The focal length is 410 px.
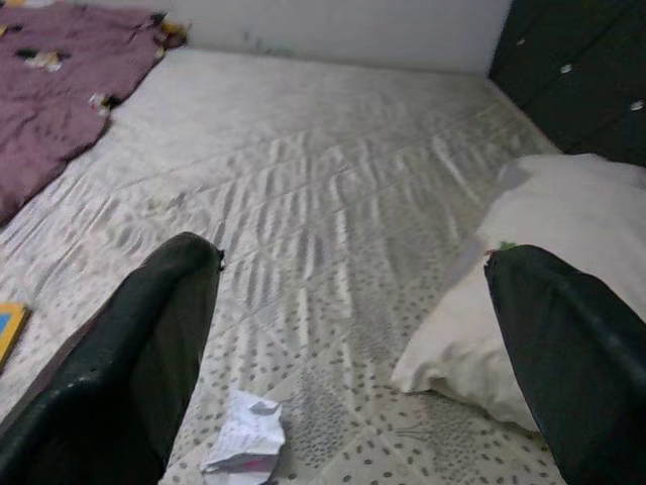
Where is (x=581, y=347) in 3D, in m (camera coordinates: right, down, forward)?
(0.044, 0.017, 0.068)

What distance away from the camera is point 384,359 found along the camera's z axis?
0.53 metres

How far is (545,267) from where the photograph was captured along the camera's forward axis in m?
0.08

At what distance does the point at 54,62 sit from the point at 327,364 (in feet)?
3.71

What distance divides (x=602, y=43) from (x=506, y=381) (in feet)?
2.94

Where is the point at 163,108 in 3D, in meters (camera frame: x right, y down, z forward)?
(-0.392, -0.331, 1.015)

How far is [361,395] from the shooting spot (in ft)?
1.59

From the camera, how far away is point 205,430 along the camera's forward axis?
0.44 metres

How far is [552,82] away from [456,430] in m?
1.00

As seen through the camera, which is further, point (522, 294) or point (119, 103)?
point (119, 103)

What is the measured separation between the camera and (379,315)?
580 mm

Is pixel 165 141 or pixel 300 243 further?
pixel 165 141

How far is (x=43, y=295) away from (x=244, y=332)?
0.914 ft

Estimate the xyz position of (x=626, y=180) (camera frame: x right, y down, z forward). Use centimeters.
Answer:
(45.5, -9.3, 61.0)

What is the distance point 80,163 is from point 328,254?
0.53 m

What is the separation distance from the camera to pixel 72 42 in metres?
1.20

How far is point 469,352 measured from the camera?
0.44 metres

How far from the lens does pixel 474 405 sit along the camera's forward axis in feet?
1.61

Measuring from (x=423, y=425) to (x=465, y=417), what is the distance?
0.06 meters

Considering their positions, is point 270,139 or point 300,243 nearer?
point 300,243

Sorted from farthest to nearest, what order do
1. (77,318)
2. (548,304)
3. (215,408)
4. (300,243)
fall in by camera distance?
(300,243) > (77,318) > (215,408) > (548,304)

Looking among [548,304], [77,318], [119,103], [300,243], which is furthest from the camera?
[119,103]

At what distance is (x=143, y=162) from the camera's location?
82.5 cm
